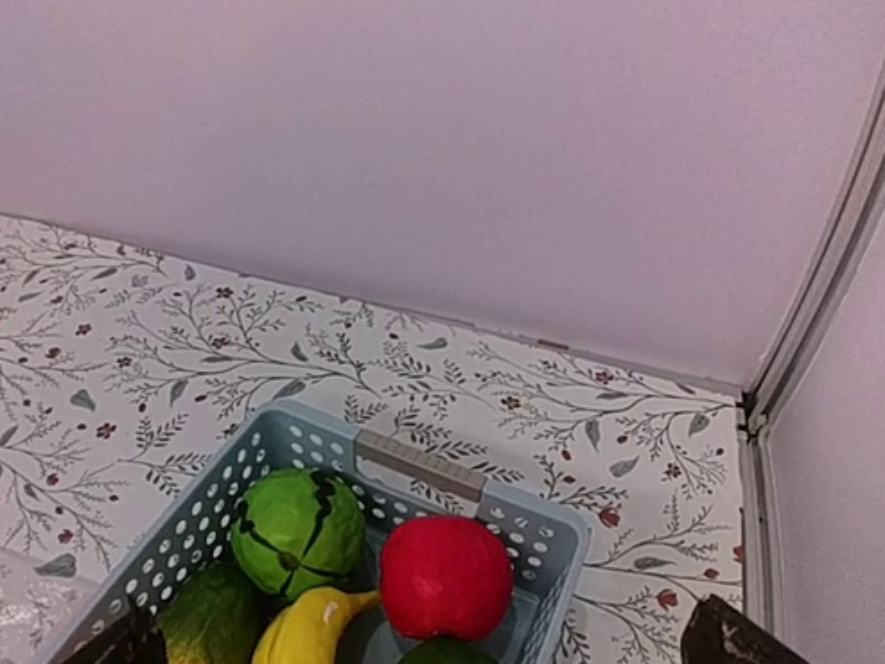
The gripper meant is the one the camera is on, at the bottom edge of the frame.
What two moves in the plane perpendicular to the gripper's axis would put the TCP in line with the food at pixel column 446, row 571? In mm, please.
The alignment correction needed for the food at pixel column 446, row 571 in the tool frame is 15 millimetres to the right and 151 millimetres down.
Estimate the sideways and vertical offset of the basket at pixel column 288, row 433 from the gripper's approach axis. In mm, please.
Move the gripper 79 millimetres to the left and 129 millimetres down.
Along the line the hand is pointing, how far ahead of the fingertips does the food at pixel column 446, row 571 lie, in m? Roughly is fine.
Roughly 0.15 metres.
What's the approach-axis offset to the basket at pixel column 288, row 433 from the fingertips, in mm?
About 247 millimetres along the axis.
